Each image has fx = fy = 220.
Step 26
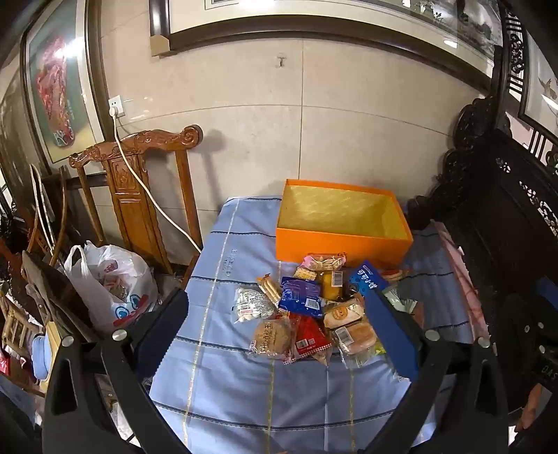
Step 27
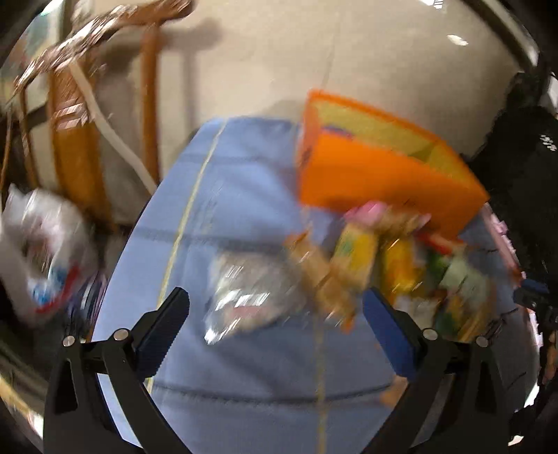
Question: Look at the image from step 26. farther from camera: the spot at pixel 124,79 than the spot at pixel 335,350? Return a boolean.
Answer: True

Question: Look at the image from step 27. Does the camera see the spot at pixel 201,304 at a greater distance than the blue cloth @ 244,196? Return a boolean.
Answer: False

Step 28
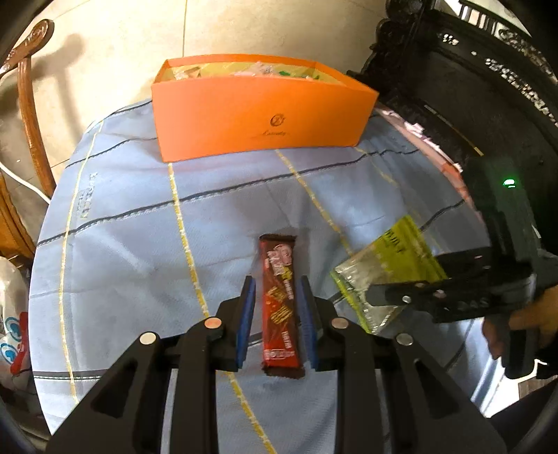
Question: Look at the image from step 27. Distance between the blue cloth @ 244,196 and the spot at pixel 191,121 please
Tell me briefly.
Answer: approx 31.9 cm

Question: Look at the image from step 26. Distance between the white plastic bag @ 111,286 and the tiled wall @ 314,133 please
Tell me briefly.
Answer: About 85.1 cm apart.

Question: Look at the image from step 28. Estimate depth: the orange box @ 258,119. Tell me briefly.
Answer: 25.6 cm.

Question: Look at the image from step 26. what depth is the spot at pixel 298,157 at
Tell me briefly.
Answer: Roughly 63.3 cm from the viewpoint.

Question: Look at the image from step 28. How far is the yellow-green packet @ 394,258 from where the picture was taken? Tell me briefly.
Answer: 17.1 cm, roughly.

